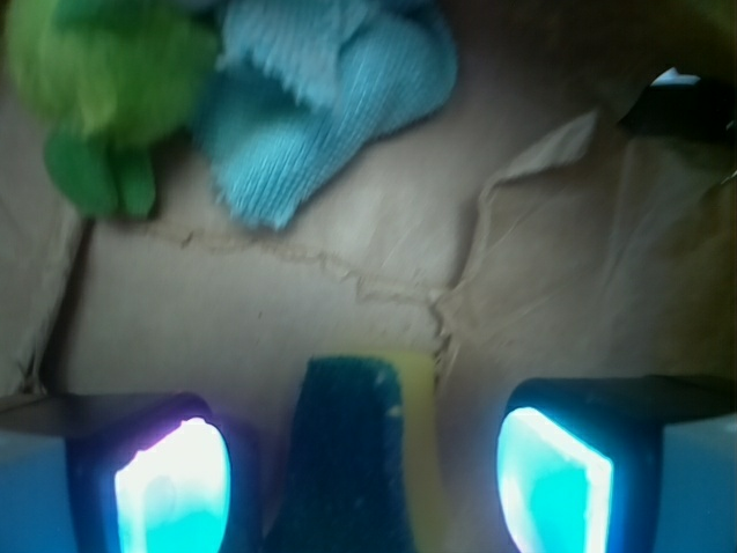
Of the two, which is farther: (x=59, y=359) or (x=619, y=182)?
(x=619, y=182)

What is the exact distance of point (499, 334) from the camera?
0.113 metres

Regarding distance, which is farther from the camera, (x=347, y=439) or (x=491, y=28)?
(x=491, y=28)

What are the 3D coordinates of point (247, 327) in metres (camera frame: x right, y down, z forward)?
(-0.033, 0.014, 0.102)

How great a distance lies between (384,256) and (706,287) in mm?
93

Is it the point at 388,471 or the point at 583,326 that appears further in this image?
the point at 583,326

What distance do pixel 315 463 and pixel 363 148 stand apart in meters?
0.081

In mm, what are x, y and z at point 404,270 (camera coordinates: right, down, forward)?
(10, -2, 110)

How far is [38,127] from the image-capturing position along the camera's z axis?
0.087 metres

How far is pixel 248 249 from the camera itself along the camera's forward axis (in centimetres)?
10.2

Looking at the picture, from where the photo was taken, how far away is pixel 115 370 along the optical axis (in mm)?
92

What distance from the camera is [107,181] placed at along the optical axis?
2.94 inches

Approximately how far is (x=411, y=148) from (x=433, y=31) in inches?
1.15

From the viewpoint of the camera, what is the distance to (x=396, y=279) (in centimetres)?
11.0

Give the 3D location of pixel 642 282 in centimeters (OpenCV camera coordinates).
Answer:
(8.2, 0.2, 11.2)

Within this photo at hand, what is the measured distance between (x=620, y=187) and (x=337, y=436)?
10.9 centimetres

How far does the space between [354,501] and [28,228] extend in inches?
3.99

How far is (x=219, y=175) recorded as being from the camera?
84mm

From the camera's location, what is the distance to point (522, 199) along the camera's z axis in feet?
0.350

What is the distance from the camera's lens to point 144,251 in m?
0.095

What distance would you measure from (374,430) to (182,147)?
0.274ft
